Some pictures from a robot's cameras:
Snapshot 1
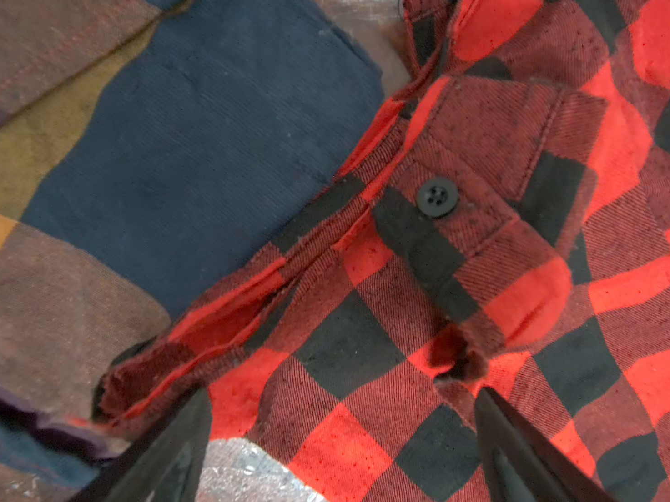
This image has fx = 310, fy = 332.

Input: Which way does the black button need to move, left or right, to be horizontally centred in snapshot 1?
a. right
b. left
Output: b.
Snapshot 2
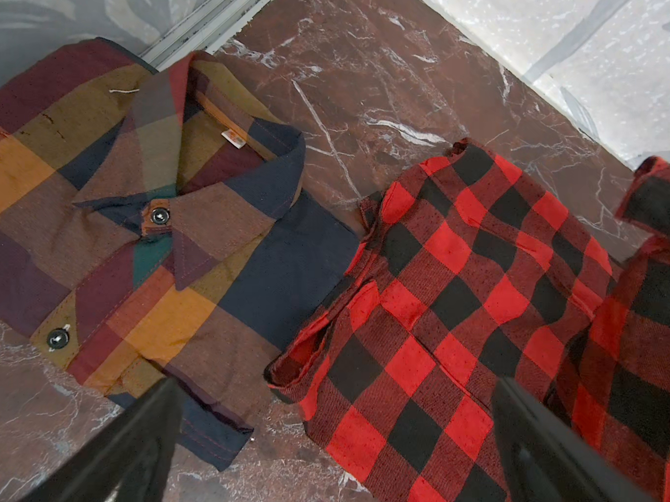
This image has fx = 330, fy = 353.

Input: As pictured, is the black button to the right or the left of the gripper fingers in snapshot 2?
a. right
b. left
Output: b.
